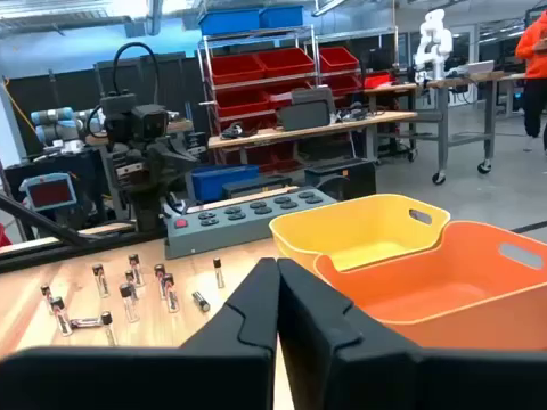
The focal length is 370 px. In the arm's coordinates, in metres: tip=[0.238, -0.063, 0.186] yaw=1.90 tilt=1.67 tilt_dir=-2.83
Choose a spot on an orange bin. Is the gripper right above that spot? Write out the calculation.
Orange bin: pixel (437, 285)
Where the gripper would land: below the picture
Offset right in the picture ≈ 0.182 m
Offset up in the picture ≈ 0.277 m
Picture right, in the arm's axes = (cos(yaw), sin(yaw)) = (cos(1.90), sin(1.90)) = (-0.323, 0.946)
Picture up, in the arm's axes = (-sin(yaw), cos(yaw)) = (-0.946, -0.323)
Move = offset right × picture right + offset up × picture up = 0.182 × (-0.323, 0.946) + 0.277 × (-0.946, -0.323) = (-0.321, 0.083) m
New position = tip + move = (0.238, -0.063) + (-0.321, 0.083) = (-0.083, 0.020) m
Distance to move = √((-0.321)² + 0.083²) = 0.332 m
Lined up (within 0.02 m)? 0.332 ≥ 0.02, so no
